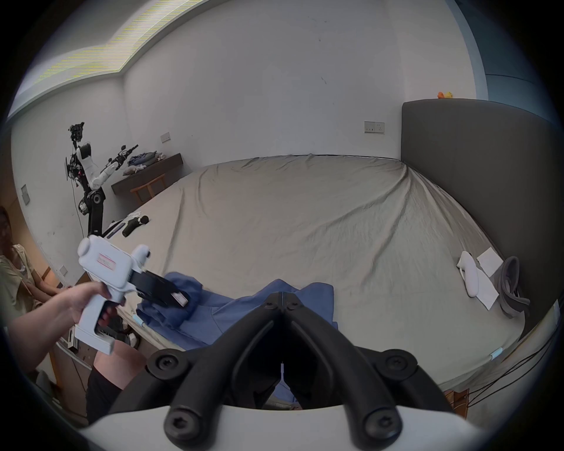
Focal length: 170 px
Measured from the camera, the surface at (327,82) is 95.8 centimetres away.
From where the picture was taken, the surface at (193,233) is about 56.5 centimetres away.
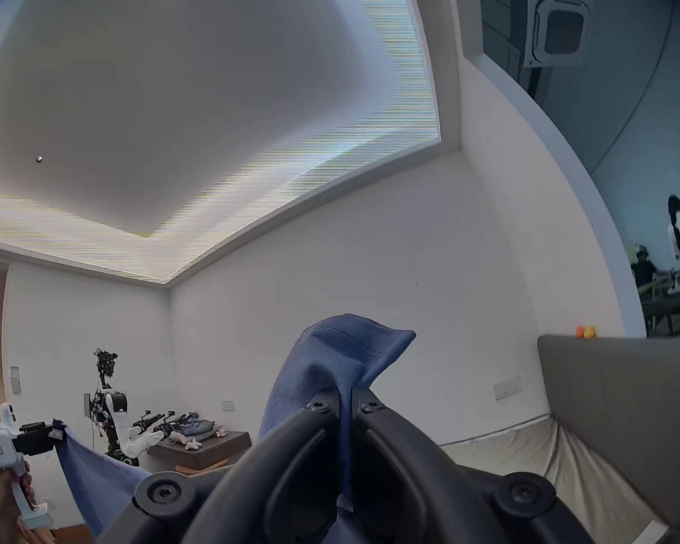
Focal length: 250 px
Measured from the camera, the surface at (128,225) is 182.3 centimetres away.
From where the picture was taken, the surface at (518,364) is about 118.6 centimetres away.
